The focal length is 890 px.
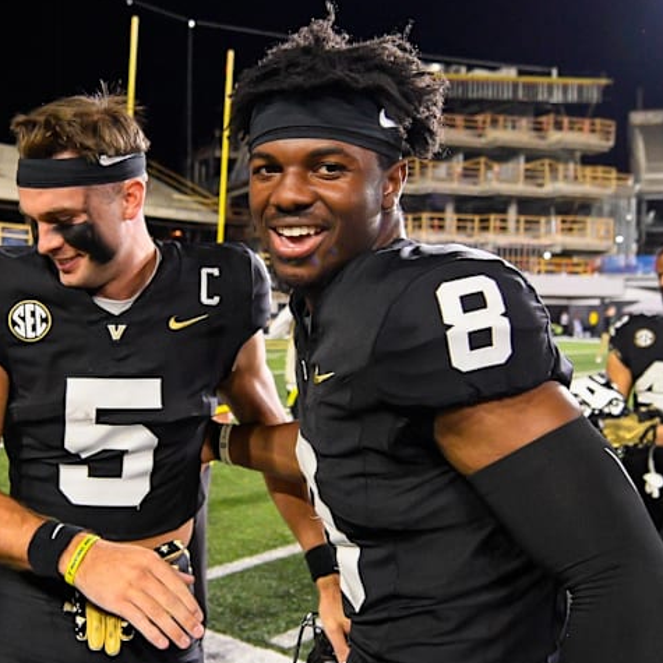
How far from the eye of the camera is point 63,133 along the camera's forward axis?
1.90 meters

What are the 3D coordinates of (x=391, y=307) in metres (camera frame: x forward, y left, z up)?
(1.15, -0.08, 0.03)

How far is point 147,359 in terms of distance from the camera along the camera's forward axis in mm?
1915

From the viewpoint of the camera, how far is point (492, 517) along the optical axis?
121 cm

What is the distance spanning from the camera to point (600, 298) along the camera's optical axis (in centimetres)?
3706

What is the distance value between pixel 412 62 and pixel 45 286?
93 centimetres

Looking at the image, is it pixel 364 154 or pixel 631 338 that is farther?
pixel 631 338

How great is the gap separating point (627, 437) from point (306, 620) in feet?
5.96

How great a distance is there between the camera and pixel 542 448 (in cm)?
108

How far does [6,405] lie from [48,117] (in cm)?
63

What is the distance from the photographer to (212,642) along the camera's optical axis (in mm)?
3845

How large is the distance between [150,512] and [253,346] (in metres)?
0.48

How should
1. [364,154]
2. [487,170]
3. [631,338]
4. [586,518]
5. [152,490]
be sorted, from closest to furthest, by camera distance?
[586,518] < [364,154] < [152,490] < [631,338] < [487,170]

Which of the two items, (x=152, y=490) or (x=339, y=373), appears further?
(x=152, y=490)

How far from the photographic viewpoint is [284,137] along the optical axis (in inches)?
52.7

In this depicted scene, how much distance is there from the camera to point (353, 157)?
1335 mm

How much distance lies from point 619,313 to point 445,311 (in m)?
35.8

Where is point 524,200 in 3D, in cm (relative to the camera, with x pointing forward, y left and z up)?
(4091, -869, 592)

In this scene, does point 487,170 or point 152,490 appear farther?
point 487,170

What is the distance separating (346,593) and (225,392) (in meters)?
0.87

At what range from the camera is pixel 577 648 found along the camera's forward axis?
107cm

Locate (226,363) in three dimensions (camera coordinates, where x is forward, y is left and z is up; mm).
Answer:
(2059, 243, -74)

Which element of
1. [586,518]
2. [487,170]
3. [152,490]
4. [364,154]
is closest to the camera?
[586,518]
